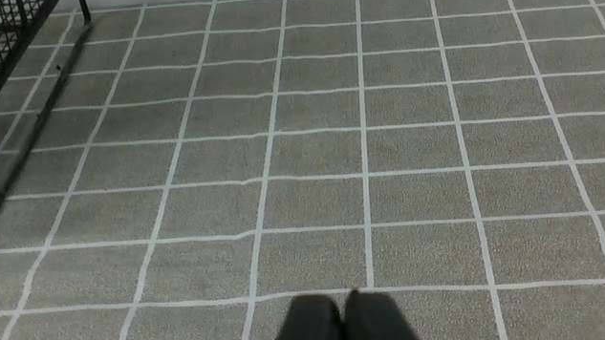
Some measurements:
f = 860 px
| the spot at pixel column 415, row 302 distance to camera | 35 cm |
| shallower of the spot at pixel column 332, row 31 and the spot at pixel column 399, row 302 | the spot at pixel column 399, row 302 |
| lens-to-spot at pixel column 275, row 246 distance | 39 cm |
| distance camera to the spot at pixel column 449, row 51 | 50 cm |
| camera-to-spot at pixel column 400, row 101 distance | 47 cm |
| the spot at pixel column 485, row 95 distance from viewpoint | 46 cm |
| spatial distance the spot at pixel column 415, row 302 to the spot at pixel column 449, row 51 | 20 cm |
